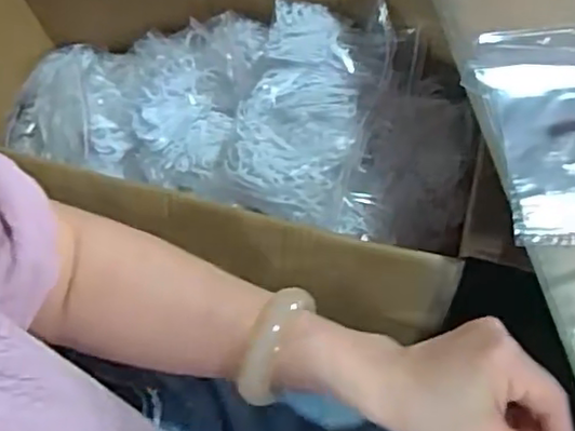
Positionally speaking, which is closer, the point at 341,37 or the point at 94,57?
the point at 341,37

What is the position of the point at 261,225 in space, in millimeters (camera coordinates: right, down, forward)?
(-20, 8, 583)

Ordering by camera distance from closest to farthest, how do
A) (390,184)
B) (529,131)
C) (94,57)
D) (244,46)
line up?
(529,131) < (390,184) < (244,46) < (94,57)

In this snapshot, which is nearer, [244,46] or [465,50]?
[465,50]

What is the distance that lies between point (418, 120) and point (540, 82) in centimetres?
24.7

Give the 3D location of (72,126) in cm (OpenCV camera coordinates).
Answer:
(-26.5, -11.3, 88.7)

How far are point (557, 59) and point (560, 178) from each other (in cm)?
10.6

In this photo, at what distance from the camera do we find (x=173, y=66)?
2.805 feet

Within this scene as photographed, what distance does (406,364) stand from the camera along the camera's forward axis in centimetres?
36.4

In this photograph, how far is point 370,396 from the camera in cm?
36.2

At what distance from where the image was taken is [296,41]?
745mm

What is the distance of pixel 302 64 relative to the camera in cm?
74.3

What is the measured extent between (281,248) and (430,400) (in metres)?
0.244

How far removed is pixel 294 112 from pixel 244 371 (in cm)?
38.9

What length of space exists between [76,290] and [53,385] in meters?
0.079

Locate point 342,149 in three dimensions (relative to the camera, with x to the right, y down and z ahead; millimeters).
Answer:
(61, -71, 711)

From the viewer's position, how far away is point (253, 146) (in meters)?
0.715

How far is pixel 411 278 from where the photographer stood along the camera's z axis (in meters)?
0.546

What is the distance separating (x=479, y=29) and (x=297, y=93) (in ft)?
0.842

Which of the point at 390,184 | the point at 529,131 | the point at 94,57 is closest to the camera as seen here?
the point at 529,131

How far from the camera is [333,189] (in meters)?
0.687

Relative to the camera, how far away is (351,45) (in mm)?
740
